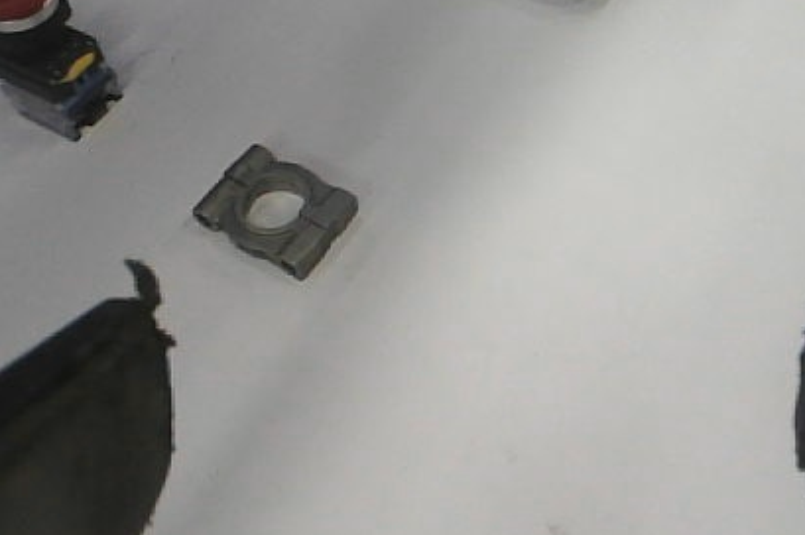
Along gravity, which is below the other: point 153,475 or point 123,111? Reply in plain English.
It's point 123,111.
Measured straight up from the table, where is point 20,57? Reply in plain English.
It's 1.7 inches up.
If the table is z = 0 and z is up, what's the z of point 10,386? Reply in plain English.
Its height is 9.4 inches.
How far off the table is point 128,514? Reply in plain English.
Its height is 8.5 inches.
